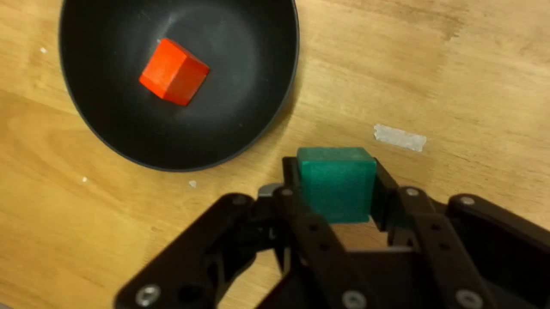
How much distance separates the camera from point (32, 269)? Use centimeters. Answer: The camera is separated from point (32, 269) by 32.6 cm.
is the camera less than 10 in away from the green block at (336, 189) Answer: yes
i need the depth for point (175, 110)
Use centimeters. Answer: Point (175, 110) is at a depth of 27.4 cm.
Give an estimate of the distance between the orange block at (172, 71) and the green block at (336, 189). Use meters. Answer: A straight line from the orange block at (172, 71) to the green block at (336, 189) would be 0.157 m long.
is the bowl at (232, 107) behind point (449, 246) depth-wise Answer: yes
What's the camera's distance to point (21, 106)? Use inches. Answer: Along the camera's viewing axis, point (21, 106) is 12.3 in out.
